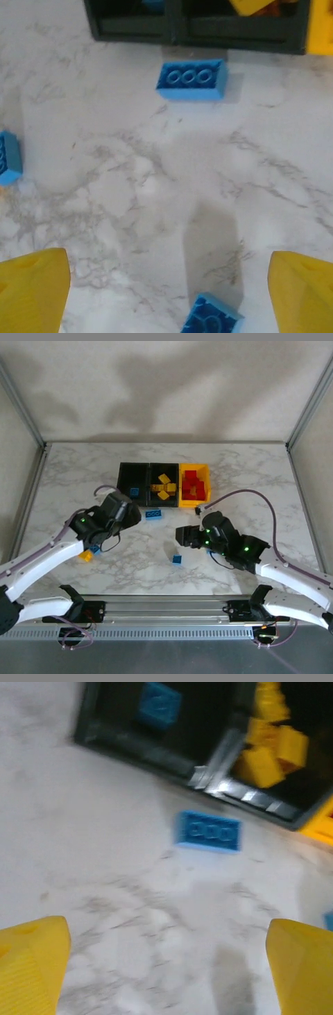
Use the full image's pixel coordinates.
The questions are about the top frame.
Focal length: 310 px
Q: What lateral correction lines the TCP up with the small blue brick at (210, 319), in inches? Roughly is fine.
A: 1 right
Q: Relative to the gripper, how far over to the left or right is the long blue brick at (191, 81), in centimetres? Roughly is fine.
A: 2 right
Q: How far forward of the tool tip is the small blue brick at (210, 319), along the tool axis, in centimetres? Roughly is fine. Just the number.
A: 8
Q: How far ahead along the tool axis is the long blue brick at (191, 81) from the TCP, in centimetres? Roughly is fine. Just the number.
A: 22
